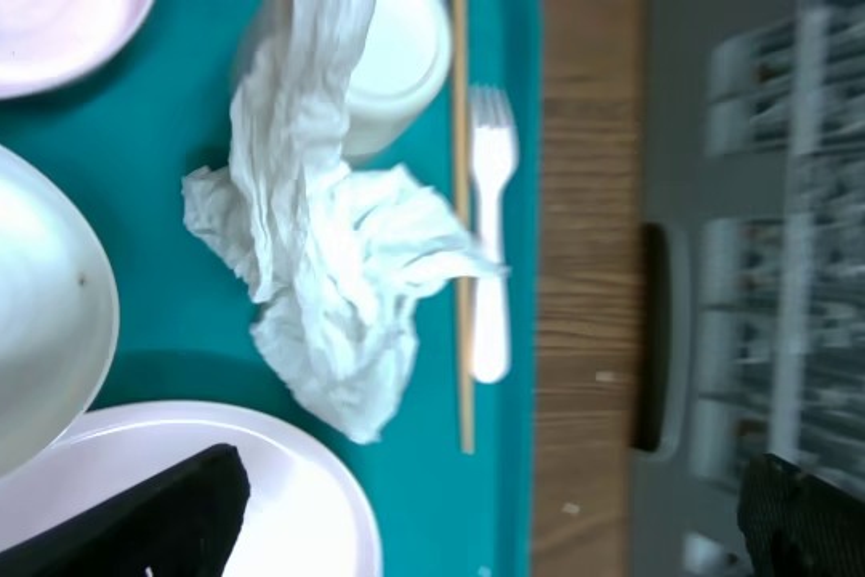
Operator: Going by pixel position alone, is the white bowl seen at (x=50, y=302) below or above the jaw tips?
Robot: above
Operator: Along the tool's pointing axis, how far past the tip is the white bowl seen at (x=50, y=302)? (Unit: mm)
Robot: approx. 103 mm
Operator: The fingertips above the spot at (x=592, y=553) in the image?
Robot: yes
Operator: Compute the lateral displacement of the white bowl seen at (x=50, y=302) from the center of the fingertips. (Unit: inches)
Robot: left 6.6 in
